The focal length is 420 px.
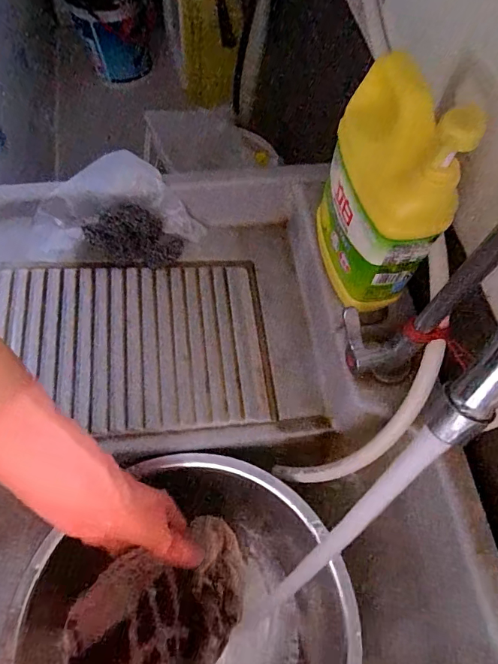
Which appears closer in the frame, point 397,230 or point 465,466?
point 397,230

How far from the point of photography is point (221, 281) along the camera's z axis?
0.57 metres

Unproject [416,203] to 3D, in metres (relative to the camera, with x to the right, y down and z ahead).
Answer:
(0.125, -0.096, 0.314)

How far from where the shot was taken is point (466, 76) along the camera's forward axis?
1.271 ft

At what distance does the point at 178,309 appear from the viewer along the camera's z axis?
1.760 ft

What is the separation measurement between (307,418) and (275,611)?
0.24 m

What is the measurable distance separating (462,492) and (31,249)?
1.920 ft

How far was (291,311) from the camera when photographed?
22.43 inches

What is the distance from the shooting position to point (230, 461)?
487 mm

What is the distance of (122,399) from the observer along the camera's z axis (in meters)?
0.48

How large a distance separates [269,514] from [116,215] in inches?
16.47

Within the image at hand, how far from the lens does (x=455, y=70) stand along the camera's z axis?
383 millimetres

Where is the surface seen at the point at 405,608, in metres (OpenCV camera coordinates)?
(0.179, 0.315, 0.482)

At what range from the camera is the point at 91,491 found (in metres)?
0.36

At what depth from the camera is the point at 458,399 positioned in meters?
0.18

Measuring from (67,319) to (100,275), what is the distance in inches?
2.75

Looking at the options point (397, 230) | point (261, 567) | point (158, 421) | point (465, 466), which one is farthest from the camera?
point (261, 567)

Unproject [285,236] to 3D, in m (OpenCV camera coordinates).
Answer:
(0.053, -0.141, 0.625)

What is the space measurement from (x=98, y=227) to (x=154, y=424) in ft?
0.83

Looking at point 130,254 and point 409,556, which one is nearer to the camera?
point 409,556

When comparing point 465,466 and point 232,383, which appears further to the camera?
point 232,383

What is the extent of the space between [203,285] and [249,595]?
39.1 centimetres

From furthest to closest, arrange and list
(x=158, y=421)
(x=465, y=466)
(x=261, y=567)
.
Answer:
(x=261, y=567) > (x=158, y=421) > (x=465, y=466)
